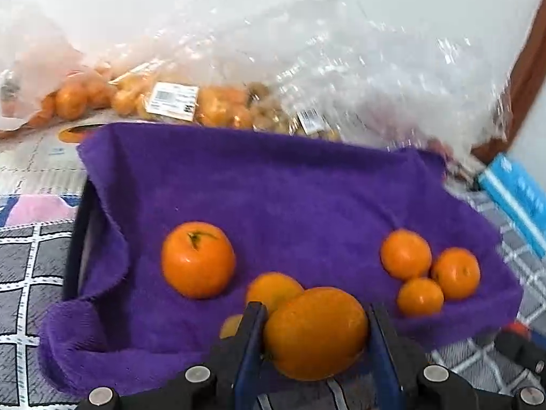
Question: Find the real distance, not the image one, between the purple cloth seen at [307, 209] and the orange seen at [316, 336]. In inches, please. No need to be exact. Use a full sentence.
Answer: In the real scene, the purple cloth seen at [307, 209] and the orange seen at [316, 336] are separated by 7 inches, point to point.

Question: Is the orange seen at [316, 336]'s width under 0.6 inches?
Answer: Nope

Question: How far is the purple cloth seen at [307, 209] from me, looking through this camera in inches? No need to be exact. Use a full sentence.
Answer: Looking through the camera, the purple cloth seen at [307, 209] is about 11 inches away.

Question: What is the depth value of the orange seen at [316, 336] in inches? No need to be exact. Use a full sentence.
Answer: In this image, the depth of the orange seen at [316, 336] is roughly 4 inches.

